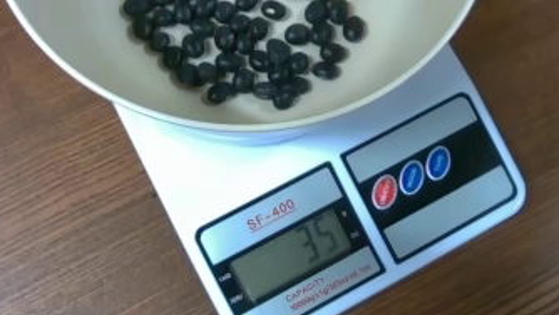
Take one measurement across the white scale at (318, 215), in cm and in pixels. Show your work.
Physical span ≈ 15.1 cm
Opposite edges: (180, 237), (472, 84)
Span in pixels = sqrt((472 - 180)^2 + (237 - 84)^2) = 330 px
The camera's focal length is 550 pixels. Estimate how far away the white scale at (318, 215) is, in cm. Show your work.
Distance from the camera = focal length * physical span / span in pixels = 550 * 15.1 / 330 = 25.2 cm
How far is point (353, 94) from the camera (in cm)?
21.8
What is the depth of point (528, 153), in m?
0.276
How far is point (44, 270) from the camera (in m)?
0.250
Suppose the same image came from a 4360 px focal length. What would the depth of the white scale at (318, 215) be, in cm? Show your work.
Distance from the camera = focal length * physical span / span in pixels = 4360 * 15.1 / 330 = 199.5 cm
